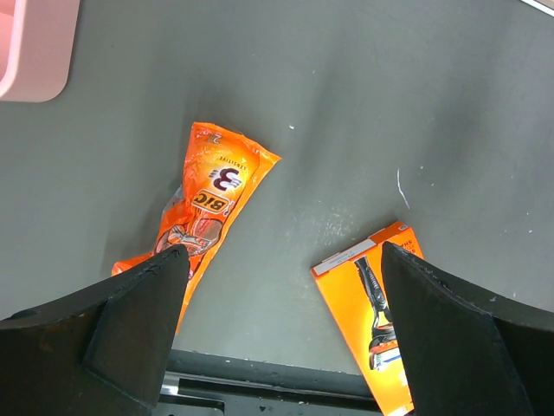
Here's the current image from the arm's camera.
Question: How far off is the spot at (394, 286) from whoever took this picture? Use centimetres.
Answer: 13.0 centimetres

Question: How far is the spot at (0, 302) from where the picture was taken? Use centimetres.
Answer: 28.3 centimetres

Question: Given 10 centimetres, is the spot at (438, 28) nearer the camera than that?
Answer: no

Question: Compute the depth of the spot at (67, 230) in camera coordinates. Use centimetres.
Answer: 28.0 centimetres

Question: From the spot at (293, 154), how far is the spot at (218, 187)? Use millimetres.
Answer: 75 millimetres

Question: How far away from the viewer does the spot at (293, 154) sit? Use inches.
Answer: 11.7 inches

